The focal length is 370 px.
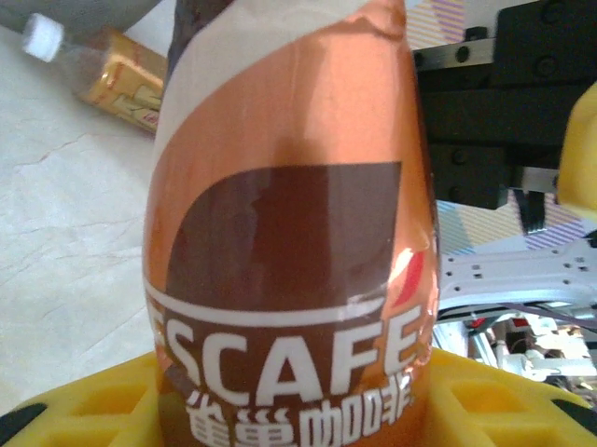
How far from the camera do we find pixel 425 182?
0.200 ft

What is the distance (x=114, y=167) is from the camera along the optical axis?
0.327 meters

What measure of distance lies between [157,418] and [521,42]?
0.464 ft

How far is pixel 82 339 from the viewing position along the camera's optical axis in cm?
26.5

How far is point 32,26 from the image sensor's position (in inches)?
10.41

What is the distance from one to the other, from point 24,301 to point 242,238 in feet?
0.862

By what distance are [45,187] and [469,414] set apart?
312mm

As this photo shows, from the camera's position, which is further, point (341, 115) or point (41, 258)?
point (41, 258)

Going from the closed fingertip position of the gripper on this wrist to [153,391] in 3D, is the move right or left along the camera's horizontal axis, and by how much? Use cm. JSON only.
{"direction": "left", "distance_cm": 2.6}

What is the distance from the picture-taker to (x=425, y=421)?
2.63 inches

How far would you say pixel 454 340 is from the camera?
972 mm

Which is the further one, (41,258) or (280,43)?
(41,258)

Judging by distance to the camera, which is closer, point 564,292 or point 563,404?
point 563,404

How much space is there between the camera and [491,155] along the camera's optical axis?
13.2cm

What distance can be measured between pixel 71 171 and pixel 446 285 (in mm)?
380

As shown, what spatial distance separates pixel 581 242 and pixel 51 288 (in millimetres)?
506

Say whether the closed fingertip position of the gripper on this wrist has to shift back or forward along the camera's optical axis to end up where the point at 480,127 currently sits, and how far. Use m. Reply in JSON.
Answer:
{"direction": "forward", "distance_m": 0.041}

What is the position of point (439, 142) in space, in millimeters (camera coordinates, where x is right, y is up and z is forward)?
(59, 34, 148)

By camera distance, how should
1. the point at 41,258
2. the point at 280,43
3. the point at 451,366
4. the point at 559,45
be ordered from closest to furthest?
the point at 280,43
the point at 451,366
the point at 559,45
the point at 41,258

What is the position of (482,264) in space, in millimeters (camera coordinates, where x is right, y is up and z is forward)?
(210, -44, 404)

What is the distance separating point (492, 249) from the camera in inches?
27.36

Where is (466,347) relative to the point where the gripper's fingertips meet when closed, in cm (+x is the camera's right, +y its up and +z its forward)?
(49.9, -32.0, 95.4)

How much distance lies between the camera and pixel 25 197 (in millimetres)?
263

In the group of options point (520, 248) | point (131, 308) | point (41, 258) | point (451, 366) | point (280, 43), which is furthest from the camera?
point (520, 248)

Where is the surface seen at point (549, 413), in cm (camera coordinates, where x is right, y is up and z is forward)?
(4.1, -3.0, 5.8)

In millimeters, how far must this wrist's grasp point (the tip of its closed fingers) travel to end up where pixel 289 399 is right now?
40

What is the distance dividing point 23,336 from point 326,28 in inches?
10.98
